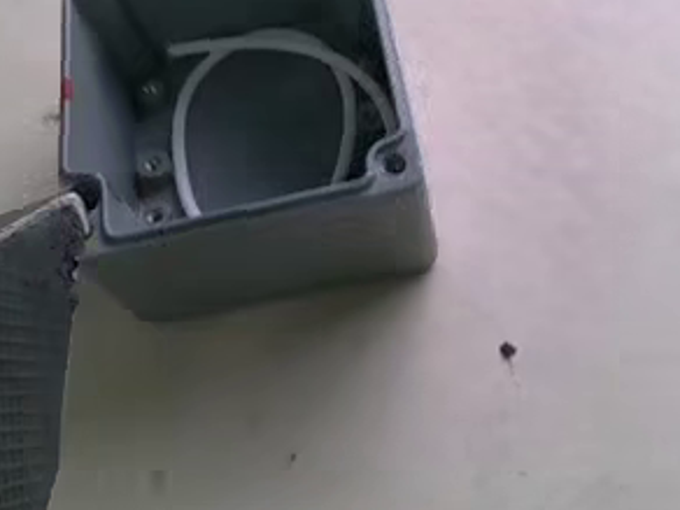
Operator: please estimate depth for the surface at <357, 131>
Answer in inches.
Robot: About 8.1 inches
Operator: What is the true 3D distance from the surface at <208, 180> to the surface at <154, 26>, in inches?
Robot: About 1.6 inches
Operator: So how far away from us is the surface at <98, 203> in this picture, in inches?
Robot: About 6.7 inches
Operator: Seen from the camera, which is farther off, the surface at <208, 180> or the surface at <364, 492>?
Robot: The surface at <208, 180>
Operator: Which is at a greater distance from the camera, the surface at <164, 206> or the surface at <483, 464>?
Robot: The surface at <164, 206>
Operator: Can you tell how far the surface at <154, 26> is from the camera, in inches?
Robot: About 8.5 inches
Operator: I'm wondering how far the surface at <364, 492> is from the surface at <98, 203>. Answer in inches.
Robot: About 2.9 inches
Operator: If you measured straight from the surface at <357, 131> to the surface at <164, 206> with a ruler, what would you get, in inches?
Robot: About 1.9 inches
